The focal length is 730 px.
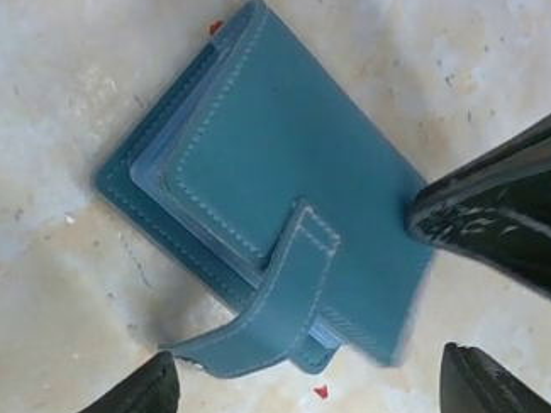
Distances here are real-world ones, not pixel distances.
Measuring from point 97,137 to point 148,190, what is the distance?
2.4 cm

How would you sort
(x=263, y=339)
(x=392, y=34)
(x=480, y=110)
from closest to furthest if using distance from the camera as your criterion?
(x=263, y=339), (x=392, y=34), (x=480, y=110)

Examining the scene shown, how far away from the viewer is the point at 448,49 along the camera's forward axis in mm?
286

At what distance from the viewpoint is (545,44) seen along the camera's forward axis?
31.3 cm

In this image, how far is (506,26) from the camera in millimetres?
301

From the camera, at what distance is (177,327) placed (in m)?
0.231

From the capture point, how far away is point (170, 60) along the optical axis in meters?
0.229

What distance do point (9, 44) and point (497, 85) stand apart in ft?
0.616

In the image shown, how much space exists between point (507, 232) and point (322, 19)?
9.6cm

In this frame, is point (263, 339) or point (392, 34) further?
point (392, 34)

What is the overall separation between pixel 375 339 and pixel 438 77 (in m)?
0.107

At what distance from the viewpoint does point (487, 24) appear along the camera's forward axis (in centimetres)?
29.6

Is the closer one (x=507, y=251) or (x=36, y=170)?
(x=36, y=170)

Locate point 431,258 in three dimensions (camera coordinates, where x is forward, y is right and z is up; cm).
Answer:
(26.3, 5.7, -1.9)

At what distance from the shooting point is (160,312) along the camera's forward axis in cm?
22.9

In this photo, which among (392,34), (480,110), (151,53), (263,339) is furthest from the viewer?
(480,110)

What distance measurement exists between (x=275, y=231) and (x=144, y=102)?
2.17 inches

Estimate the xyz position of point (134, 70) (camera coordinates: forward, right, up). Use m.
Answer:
(0.224, -0.041, 0.040)

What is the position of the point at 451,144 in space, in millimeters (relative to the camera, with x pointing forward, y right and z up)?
(288, 70, 24)

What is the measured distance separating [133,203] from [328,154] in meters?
0.062

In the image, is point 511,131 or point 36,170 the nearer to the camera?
point 36,170

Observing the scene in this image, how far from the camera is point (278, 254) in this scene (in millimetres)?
214

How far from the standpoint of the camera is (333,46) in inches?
10.20
